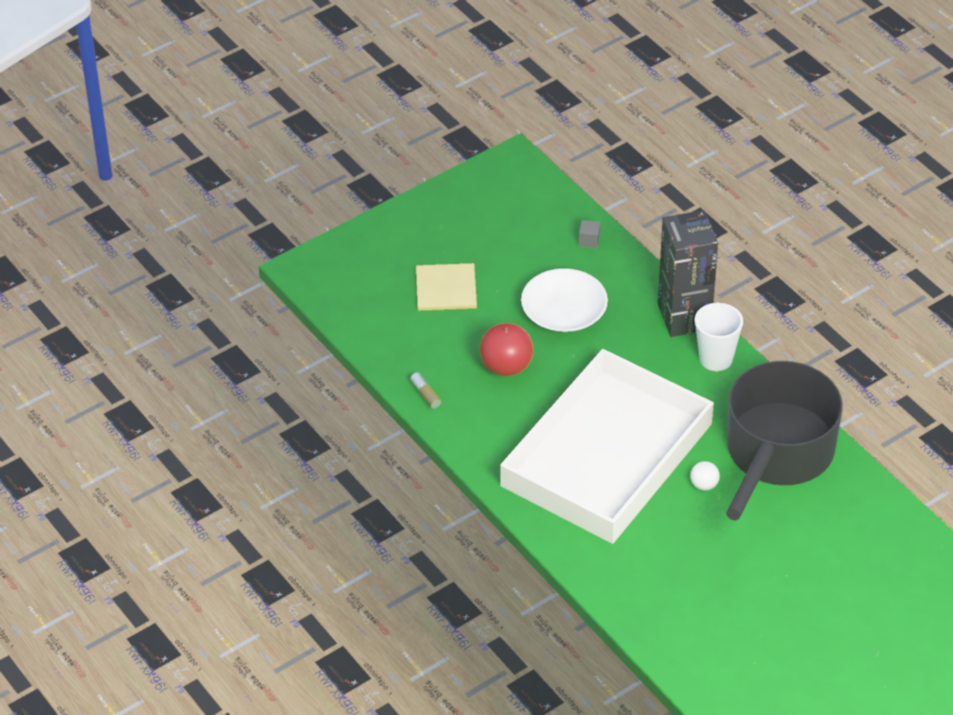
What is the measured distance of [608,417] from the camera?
14.157ft

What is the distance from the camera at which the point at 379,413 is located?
528.8 cm

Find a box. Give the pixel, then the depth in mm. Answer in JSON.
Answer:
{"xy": [686, 270], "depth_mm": 4324}

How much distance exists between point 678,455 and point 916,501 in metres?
0.360

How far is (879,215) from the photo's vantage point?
5.632 metres

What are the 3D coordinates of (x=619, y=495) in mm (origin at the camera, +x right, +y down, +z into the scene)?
(214, 207, 4210)

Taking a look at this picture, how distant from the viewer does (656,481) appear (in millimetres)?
4203

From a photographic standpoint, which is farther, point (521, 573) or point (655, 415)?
point (521, 573)

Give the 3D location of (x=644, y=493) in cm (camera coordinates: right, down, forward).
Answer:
(24.9, 20.2, 417.9)

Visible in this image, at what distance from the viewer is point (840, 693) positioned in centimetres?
396.7

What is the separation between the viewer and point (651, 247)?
5578 millimetres

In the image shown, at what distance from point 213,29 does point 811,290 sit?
4.753 ft

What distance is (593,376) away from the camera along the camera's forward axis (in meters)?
4.352

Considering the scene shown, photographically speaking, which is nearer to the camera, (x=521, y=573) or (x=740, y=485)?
(x=740, y=485)

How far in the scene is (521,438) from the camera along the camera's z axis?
169.01 inches

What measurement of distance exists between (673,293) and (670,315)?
5.4 centimetres

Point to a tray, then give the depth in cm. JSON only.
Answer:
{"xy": [607, 445], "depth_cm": 427.7}

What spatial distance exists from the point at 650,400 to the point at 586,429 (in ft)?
0.377

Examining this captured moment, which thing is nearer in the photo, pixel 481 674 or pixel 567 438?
pixel 567 438
